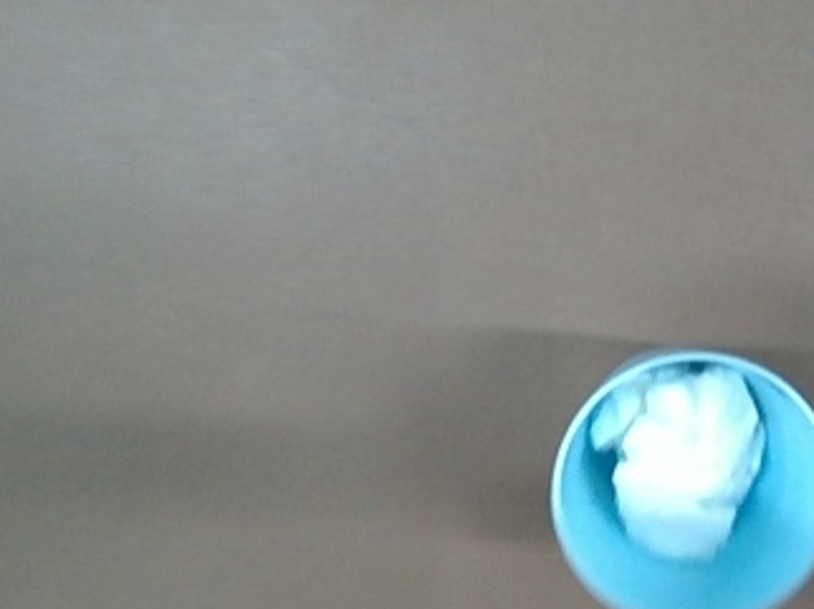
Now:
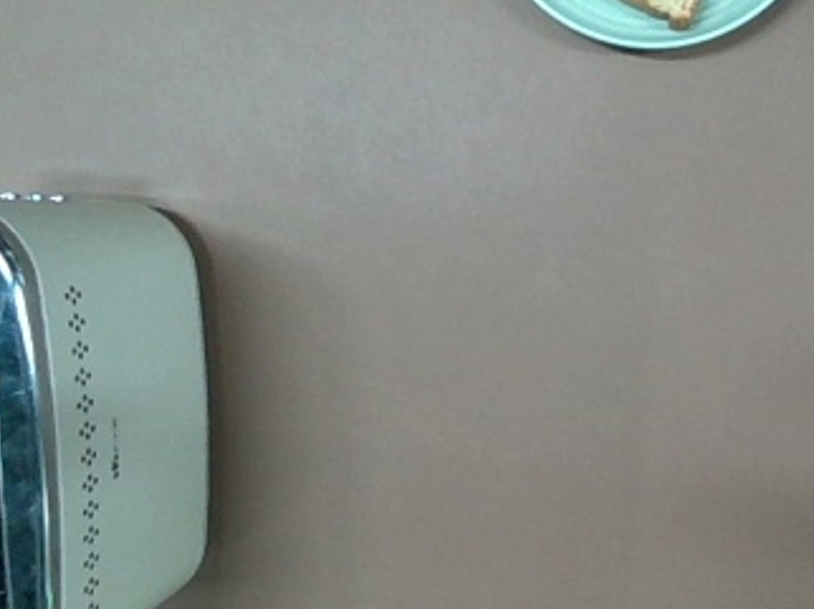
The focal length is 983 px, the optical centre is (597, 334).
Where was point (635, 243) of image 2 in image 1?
[400, 310]
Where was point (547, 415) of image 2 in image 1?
[267, 601]
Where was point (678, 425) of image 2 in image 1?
out of view
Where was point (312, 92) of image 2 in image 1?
out of view
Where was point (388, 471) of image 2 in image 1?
out of view
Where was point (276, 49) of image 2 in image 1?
out of view
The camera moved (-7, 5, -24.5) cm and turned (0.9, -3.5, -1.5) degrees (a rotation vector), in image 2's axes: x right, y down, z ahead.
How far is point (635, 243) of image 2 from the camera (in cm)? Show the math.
Same point in image 1: (400, 310)
Lens distortion: small
Without the rotation = (400, 310) rotated by (-0.9, 3.5, 1.5) degrees = (462, 321)
Disparity in x = 462 - 635 = -173 px
Pixels from centre = 462 - 597 = -135 px
Depth = (focal length * move right - pixels from centre * move ahead) / disparity = (983 * (-7) - (-135) * (-24.5)) / (-173) = (-6881 - 3307.5) / (-173) = -10188.5 / (-173) = 58.9 cm
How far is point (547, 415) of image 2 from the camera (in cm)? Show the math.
Same point in image 1: (267, 601)
Lens distortion: small
Without the rotation = (267, 601) rotated by (-0.9, 3.5, 1.5) degrees = (324, 605)
Disparity in x = 324 - 547 = -223 px
Pixels from centre = 324 - 597 = -273 px
Depth = (focal length * move right - pixels from centre * move ahead) / disparity = (983 * (-7) - (-273) * (-24.5)) / (-223) = (-6881 - 6688.5) / (-223) = -13569.5 / (-223) = 60.8 cm
